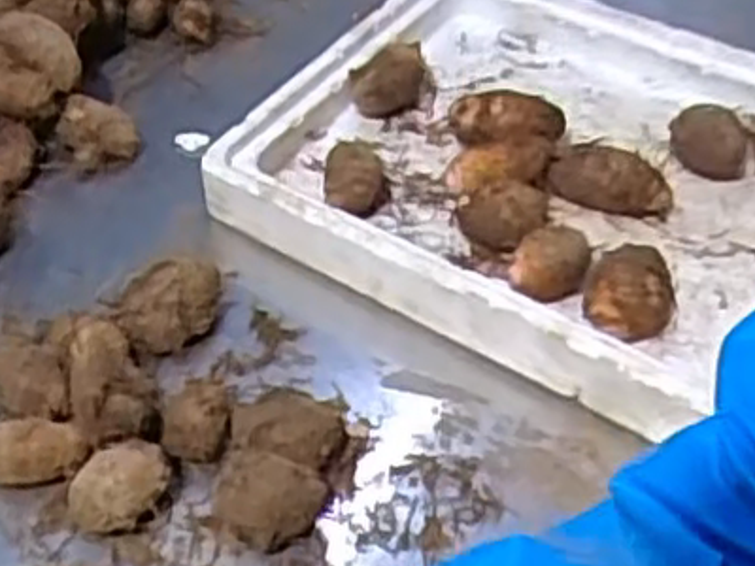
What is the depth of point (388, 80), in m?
0.79
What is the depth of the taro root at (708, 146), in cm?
73.4
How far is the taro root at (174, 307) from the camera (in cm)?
68.0
